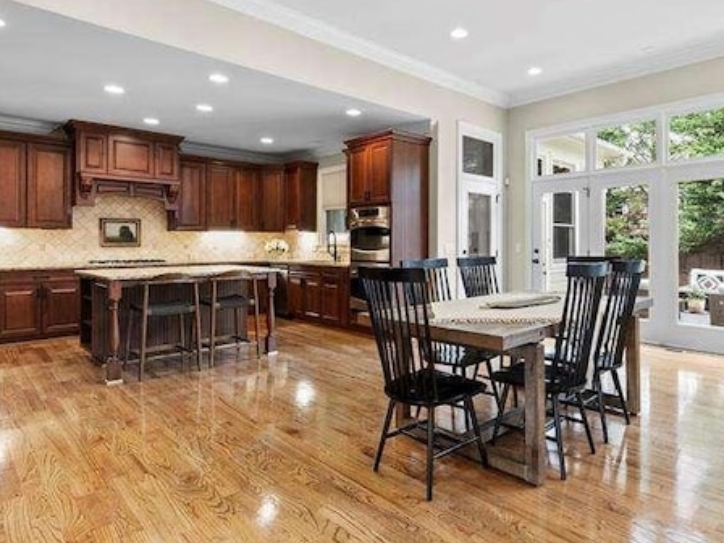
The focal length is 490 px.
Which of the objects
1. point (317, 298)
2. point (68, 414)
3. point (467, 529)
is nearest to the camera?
point (467, 529)

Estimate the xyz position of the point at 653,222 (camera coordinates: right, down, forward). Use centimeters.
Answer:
(326, -55, 518)

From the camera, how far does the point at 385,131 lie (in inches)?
223

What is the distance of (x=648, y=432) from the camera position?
9.73 feet

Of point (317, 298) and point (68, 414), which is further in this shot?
point (317, 298)

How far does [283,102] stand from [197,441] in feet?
11.6

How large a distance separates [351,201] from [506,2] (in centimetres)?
304

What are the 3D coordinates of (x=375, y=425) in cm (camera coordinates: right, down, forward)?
(10, 100, 329)

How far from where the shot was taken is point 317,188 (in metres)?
8.28

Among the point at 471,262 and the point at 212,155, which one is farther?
the point at 212,155

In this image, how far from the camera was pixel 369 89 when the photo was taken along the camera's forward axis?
5025 millimetres

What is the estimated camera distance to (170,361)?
5.20 m

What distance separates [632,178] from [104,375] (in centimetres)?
572

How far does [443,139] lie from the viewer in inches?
230

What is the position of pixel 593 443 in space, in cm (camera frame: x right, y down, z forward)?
(135, 100, 281)

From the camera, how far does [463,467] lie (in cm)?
265

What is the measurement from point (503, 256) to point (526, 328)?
14.6 ft

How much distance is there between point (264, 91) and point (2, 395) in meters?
3.32

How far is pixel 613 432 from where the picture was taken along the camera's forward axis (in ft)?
9.84

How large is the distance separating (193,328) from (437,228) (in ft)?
9.56

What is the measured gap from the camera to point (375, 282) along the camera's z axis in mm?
2446

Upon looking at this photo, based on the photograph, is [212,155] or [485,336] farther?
[212,155]

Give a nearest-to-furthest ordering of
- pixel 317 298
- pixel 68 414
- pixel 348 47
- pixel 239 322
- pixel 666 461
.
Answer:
pixel 666 461 → pixel 68 414 → pixel 348 47 → pixel 239 322 → pixel 317 298
